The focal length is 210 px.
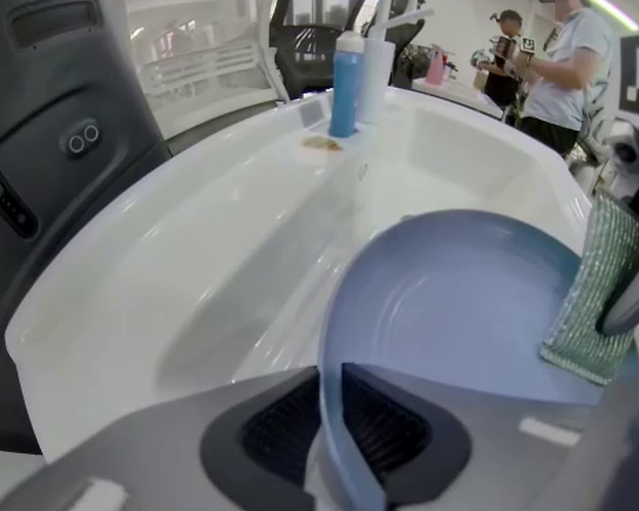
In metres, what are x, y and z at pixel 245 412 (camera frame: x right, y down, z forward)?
(-0.026, 0.054, 0.058)

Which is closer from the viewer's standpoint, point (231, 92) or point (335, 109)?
point (335, 109)

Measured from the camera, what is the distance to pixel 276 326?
15.1 cm

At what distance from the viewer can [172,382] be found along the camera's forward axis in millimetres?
80

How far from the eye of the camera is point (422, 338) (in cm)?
13.2

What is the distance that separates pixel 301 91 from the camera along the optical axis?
2.202ft

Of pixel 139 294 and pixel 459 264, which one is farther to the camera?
pixel 459 264

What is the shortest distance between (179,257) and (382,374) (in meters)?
0.133

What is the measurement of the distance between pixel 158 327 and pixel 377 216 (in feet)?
1.032

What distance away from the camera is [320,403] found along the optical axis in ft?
0.313

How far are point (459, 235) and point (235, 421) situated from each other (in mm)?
206

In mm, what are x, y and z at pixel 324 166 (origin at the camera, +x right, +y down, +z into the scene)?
(5, -84, 188)

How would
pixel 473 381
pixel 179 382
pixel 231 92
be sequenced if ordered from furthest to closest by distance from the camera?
pixel 231 92
pixel 473 381
pixel 179 382

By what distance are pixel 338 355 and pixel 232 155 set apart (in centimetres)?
18.7

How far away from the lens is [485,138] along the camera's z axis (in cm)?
31.6

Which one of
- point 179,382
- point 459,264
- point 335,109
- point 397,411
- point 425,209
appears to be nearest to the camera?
point 397,411

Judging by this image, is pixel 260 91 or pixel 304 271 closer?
pixel 304 271

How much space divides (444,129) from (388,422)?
49.3 centimetres

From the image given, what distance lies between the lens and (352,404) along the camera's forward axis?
0.294ft

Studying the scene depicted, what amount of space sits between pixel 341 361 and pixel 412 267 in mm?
93

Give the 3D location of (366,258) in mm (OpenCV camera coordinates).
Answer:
(34, 2, 150)

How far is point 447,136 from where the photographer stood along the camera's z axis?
14.07 inches

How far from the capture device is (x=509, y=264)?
154mm
